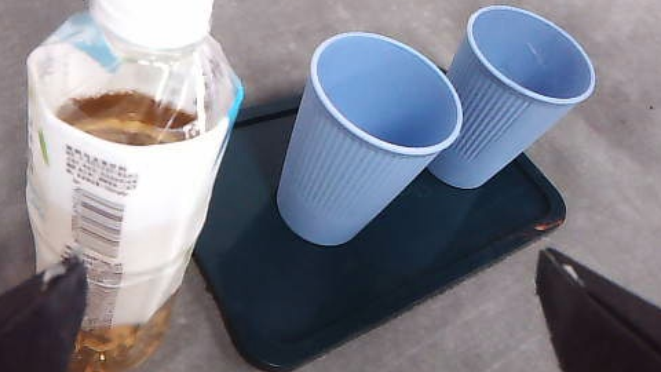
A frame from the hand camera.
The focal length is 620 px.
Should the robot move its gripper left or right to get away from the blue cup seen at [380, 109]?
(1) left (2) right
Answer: (1)
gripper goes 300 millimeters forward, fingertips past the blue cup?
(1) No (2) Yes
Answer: (2)
